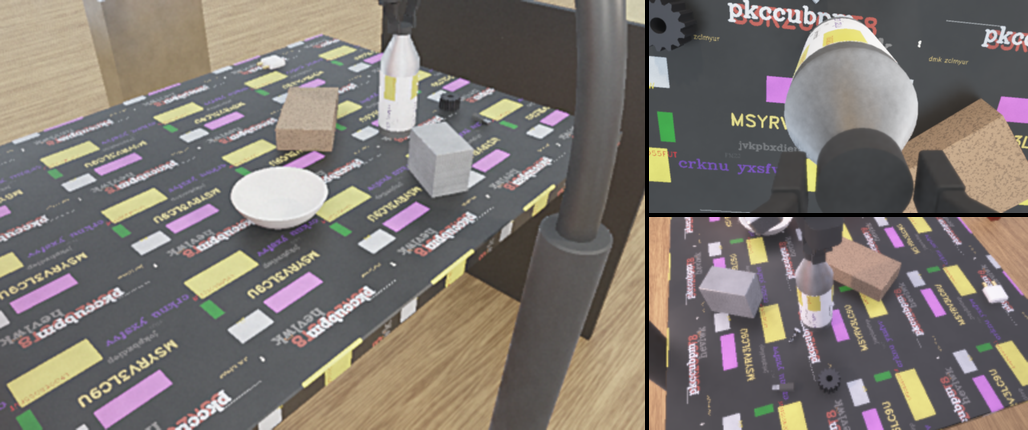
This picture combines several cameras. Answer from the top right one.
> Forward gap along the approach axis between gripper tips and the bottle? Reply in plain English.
To be level with the bottle, the gripper must still advance 2 centimeters.
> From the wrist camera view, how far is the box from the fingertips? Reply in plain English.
Distance from the fingertips to the box: 20 centimeters.
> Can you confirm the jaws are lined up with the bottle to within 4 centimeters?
Yep
